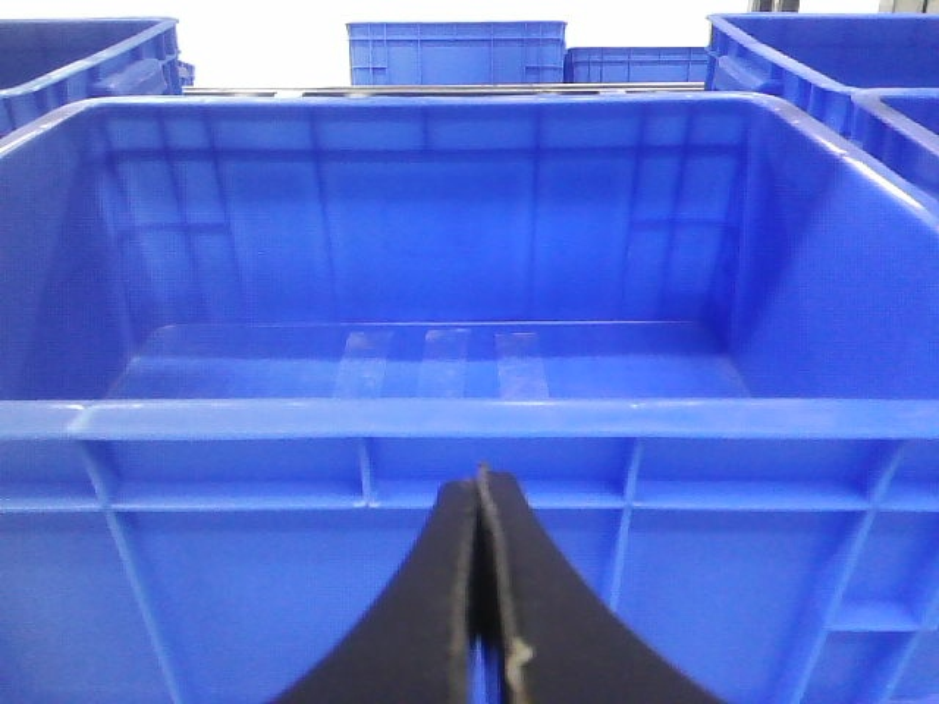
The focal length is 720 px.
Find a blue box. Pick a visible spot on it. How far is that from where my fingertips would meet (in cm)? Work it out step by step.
Where the fingertips would meet: pixel (483, 533), depth ~ 11.7 cm
Blue box: pixel (389, 52), depth ~ 139.1 cm
Forward = object depth - fingertip depth = 139.1 - 11.7 = 127.4 cm
Right of the fingertips ~ -14.7 cm
Down from the fingertips ~ -57.4 cm
Straight-line distance = sqrt(forward**2 + right**2 + down**2) = sqrt(127.4**2 + (-14.7)**2 + (-57.4)**2) = 140.5 cm
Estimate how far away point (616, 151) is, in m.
0.454
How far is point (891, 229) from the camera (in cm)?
30.9
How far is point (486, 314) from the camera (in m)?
0.514
